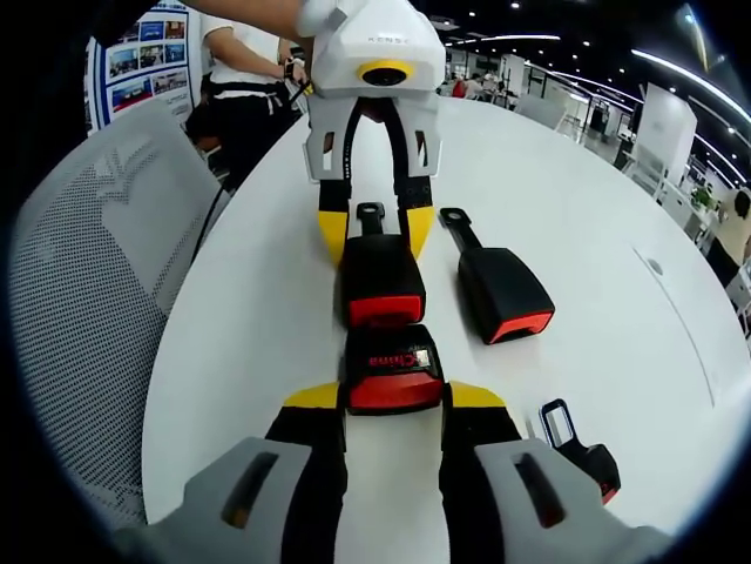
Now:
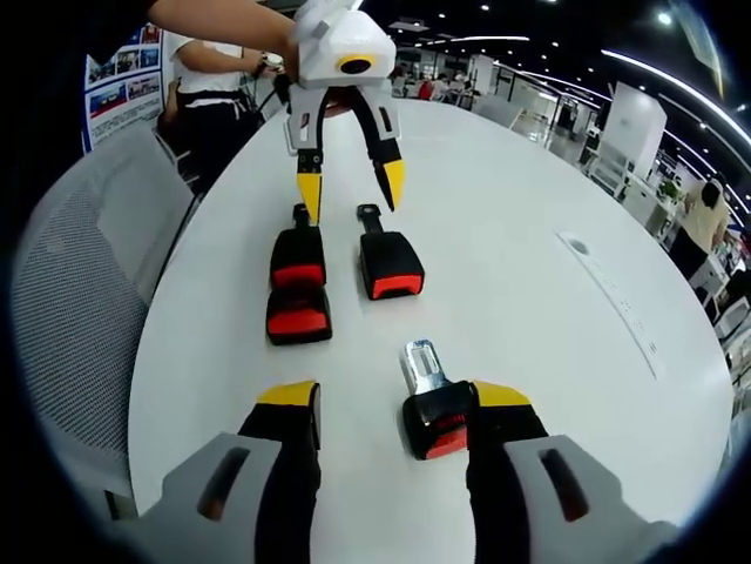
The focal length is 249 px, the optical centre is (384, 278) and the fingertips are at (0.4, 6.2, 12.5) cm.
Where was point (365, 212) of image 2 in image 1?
[451, 218]
